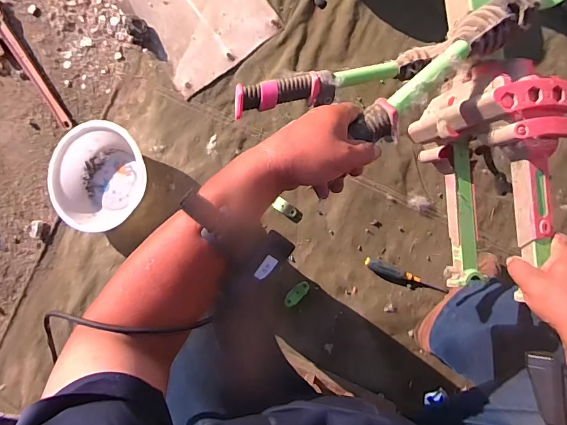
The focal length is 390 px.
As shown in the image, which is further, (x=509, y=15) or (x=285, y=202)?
(x=285, y=202)

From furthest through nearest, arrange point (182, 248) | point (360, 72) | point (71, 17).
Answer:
point (71, 17) → point (360, 72) → point (182, 248)

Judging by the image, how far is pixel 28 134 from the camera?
997 millimetres

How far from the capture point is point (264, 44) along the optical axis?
0.930m

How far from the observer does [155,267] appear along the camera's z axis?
33.7 centimetres

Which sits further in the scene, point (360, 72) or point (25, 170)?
point (25, 170)

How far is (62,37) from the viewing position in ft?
3.283

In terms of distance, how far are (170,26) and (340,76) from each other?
621 millimetres

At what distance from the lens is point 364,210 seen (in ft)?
2.980

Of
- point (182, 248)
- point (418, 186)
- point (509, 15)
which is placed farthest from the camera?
point (418, 186)

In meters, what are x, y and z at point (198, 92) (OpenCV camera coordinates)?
(-0.209, -0.296, 0.952)

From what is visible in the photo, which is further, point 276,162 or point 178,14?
point 178,14

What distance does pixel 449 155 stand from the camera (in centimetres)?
57.6

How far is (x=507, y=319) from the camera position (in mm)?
689

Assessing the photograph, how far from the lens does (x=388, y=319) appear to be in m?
0.905

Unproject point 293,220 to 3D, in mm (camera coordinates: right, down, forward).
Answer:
(25, 19, 939)

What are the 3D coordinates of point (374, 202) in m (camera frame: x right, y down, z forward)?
(0.214, -0.023, 0.906)

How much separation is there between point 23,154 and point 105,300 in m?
0.886

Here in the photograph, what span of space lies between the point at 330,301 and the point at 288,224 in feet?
0.683

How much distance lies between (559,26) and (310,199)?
2.264 ft

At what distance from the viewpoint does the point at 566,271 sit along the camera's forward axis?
1.410ft

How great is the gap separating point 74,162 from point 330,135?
0.824m

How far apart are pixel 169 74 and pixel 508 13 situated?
2.481 ft
